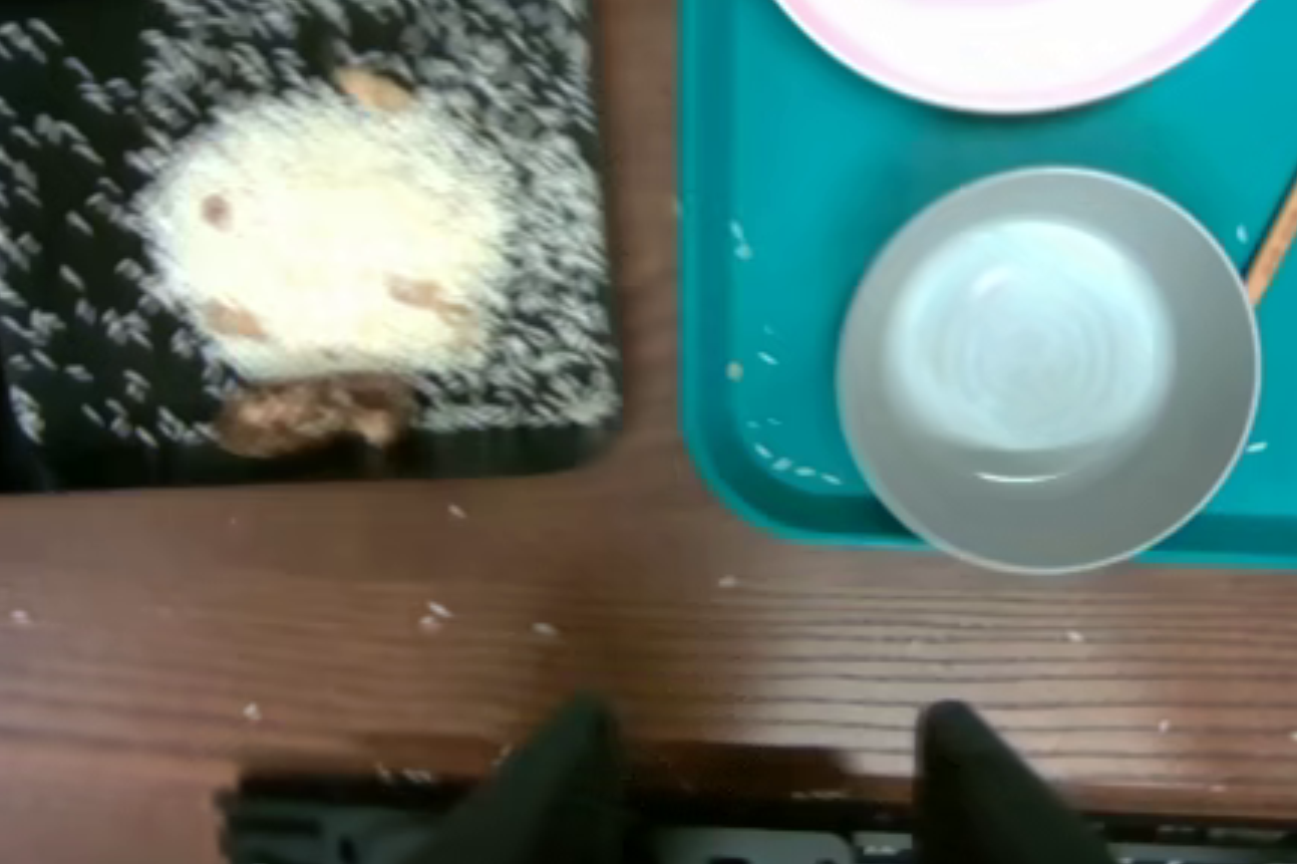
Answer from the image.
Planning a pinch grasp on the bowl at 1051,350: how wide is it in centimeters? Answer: 12.4cm
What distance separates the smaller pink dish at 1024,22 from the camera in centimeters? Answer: 30.5cm
